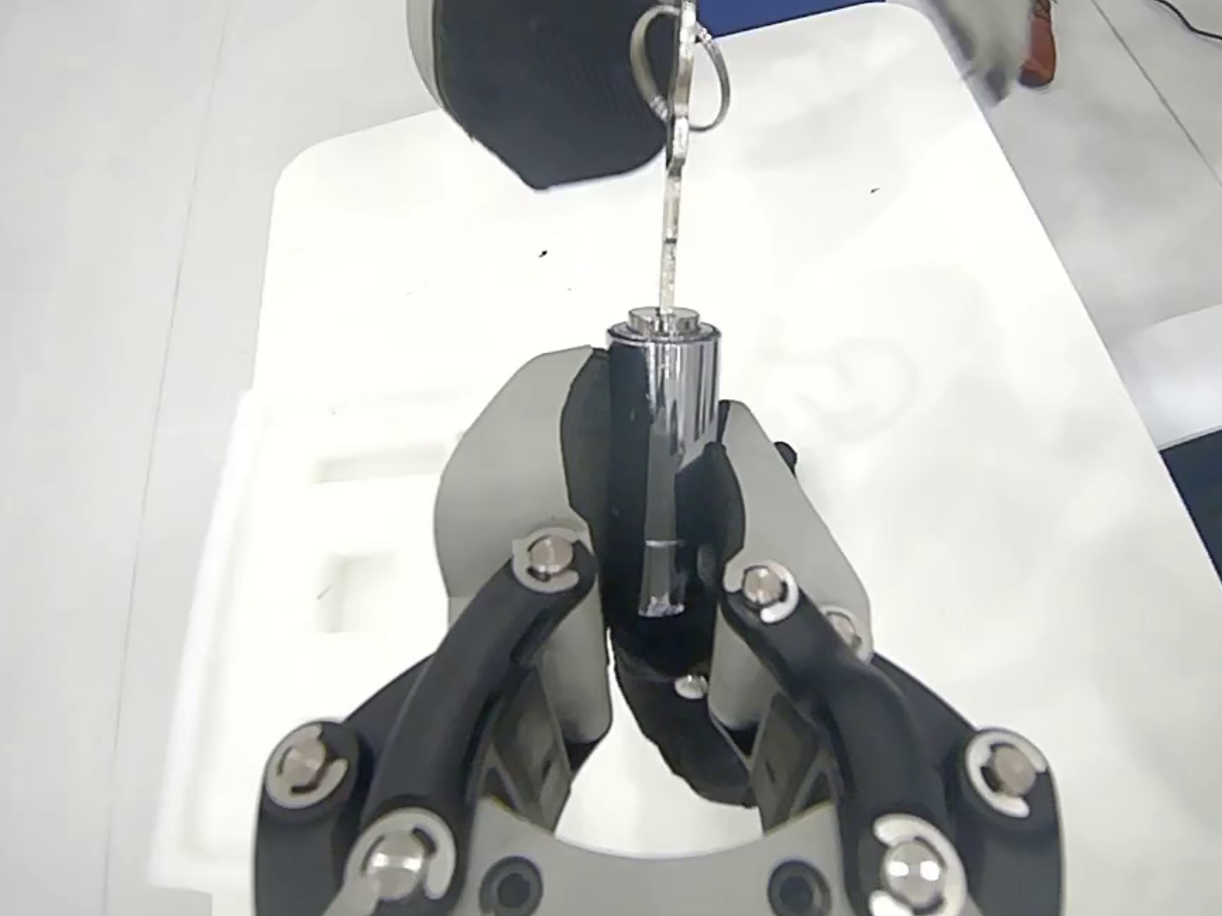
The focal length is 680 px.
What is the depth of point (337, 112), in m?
1.536
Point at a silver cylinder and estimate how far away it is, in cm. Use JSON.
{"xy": [665, 356], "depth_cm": 10.2}
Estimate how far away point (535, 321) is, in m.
0.504
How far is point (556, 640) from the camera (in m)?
0.080
